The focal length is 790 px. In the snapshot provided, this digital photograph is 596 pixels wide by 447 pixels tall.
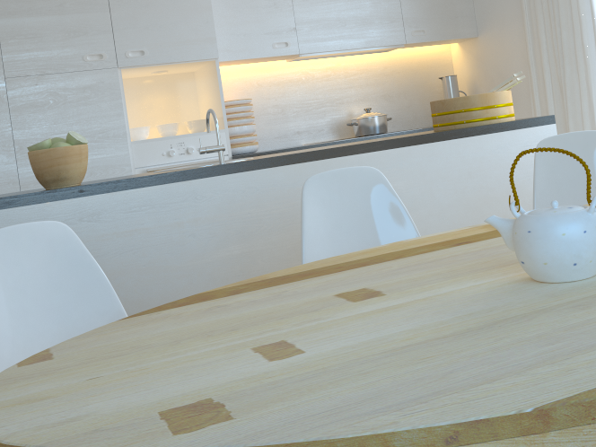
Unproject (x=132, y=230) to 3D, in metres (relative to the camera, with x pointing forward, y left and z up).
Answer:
(2.83, 0.58, -0.02)

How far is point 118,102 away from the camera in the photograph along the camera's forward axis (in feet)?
14.9

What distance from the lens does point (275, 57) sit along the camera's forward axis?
515 centimetres

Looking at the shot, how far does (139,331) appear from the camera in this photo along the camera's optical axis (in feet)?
4.48

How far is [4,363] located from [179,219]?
3.86 feet

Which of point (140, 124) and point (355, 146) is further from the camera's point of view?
point (140, 124)

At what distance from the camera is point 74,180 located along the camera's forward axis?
2858 millimetres

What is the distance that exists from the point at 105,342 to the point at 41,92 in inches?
134

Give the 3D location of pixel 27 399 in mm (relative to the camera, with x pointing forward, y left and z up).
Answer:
(1065, 343, -221)

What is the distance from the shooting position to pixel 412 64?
5857 mm

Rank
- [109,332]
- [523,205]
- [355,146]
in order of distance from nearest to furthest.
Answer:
[109,332], [355,146], [523,205]

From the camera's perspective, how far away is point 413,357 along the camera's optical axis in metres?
0.98

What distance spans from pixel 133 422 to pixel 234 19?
433 cm

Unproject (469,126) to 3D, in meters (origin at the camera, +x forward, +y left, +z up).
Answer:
(3.44, -0.76, 0.43)

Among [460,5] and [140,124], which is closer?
[140,124]

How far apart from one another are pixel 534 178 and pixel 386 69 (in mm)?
3415

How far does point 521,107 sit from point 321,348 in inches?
180

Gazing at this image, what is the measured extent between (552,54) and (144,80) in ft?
8.56

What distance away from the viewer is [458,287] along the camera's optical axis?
132cm

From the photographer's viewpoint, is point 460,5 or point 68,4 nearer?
point 68,4

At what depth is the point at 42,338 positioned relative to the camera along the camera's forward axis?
1.87m

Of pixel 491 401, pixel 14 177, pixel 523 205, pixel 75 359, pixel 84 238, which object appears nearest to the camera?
pixel 491 401

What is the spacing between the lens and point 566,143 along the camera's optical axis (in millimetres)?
2549
